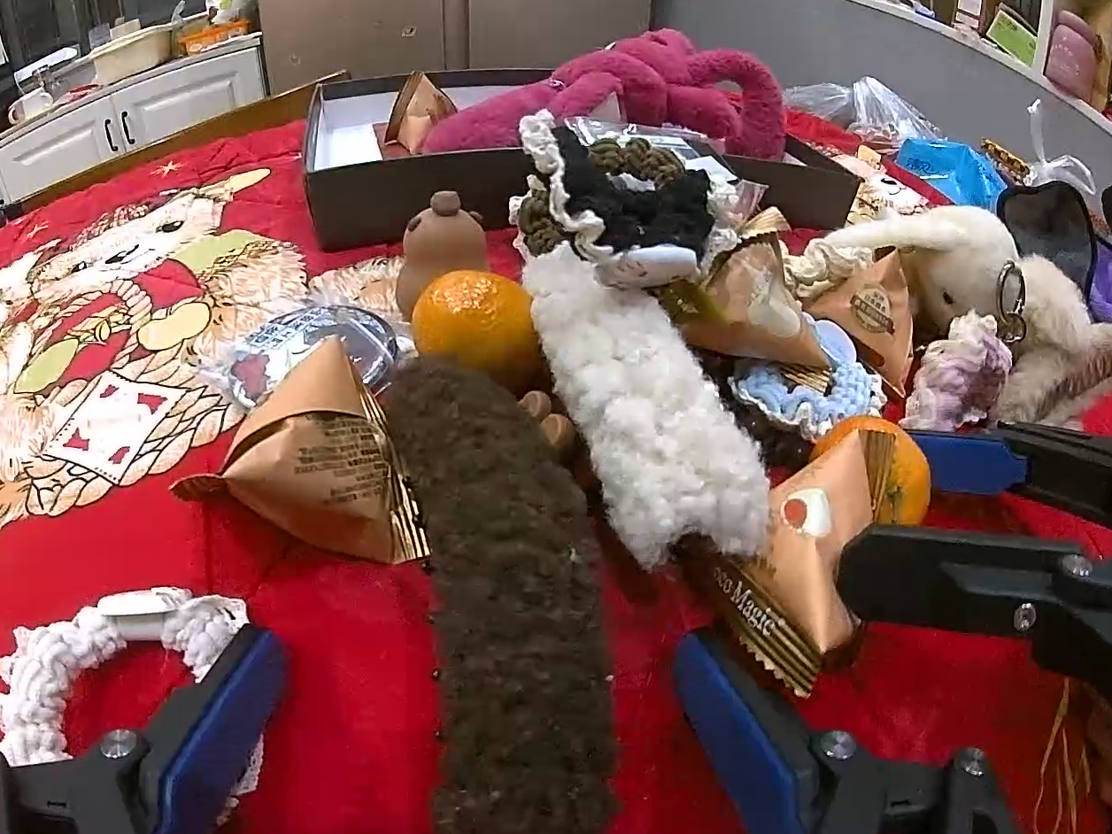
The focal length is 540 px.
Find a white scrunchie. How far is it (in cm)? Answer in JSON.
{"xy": [72, 663], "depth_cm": 9.4}
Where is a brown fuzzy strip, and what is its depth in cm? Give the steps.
Pixel: (513, 619)
Opposite edges: (431, 619), (601, 599)
Size in pixels = sqrt((601 - 431)**2 + (619 - 599)**2) = 171 px
Actual size ~ 3.0 cm
Distance = focal length * actual size / size in pixels = 540 * 3.0 / 171 = 9.5 cm
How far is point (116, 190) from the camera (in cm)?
31.4
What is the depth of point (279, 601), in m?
0.12
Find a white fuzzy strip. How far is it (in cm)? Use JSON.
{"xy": [637, 406], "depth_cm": 10.4}
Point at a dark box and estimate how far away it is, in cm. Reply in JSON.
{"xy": [390, 194], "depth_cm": 20.4}
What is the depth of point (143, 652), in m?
0.11
